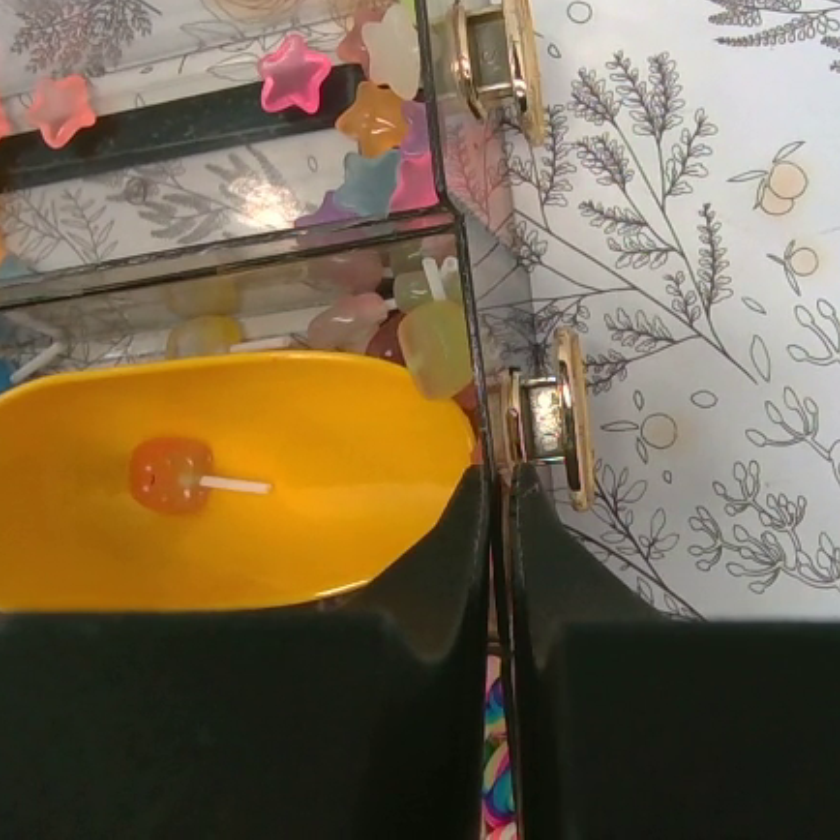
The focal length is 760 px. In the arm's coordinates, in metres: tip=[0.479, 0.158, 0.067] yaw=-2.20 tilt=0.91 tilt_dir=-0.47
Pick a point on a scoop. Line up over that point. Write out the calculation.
Scoop: pixel (26, 519)
Spot straight below the gripper: (546, 461)
Gap right in the picture ≈ -0.118 m
Gap up in the picture ≈ -0.013 m
Picture right, in the arm's axes = (cos(yaw), sin(yaw)) = (cos(-2.20), sin(-2.20)) = (-0.589, -0.808)
Picture up, in the arm's axes = (-sin(yaw), cos(yaw)) = (0.808, -0.589)
Move = gap right · picture right + gap up · picture up = -0.118 · (-0.589, -0.808) + (-0.013) · (0.808, -0.589) = (0.059, 0.103) m
Goal = tip + move = (0.479, 0.158) + (0.059, 0.103) = (0.538, 0.261) m
Length of the move = √(0.059² + 0.103²) = 0.119 m
Lined up before moving (within 0.02 m)? 0.119 ≥ 0.02, so no
